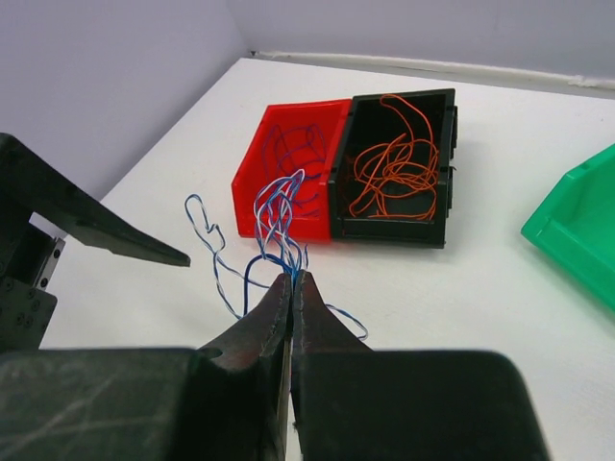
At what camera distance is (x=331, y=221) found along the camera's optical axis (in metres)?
0.410

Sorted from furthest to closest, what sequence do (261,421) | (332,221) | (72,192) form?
(332,221) > (72,192) > (261,421)

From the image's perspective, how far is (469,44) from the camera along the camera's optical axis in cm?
53.8

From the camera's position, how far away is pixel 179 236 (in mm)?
542

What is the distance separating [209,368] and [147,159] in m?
0.720

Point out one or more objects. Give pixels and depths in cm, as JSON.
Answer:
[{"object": "black bin", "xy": [409, 97], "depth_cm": 43.5}, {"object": "red bin", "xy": [303, 108], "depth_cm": 49.1}]

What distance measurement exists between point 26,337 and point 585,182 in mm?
428

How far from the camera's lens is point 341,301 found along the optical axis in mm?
405

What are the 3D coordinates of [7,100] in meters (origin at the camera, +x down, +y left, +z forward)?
(-0.189, 0.429, 0.533)

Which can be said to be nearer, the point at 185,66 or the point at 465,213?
the point at 465,213

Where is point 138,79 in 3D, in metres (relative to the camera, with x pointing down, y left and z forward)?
(-0.272, 0.301, 0.665)

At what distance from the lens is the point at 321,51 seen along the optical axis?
2.345 feet

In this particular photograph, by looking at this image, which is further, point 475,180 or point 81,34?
point 81,34

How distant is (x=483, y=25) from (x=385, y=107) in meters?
0.198

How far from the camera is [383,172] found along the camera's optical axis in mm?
475

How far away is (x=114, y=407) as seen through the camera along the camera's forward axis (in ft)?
0.101

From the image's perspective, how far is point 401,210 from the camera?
441 mm

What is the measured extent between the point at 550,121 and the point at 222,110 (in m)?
0.521
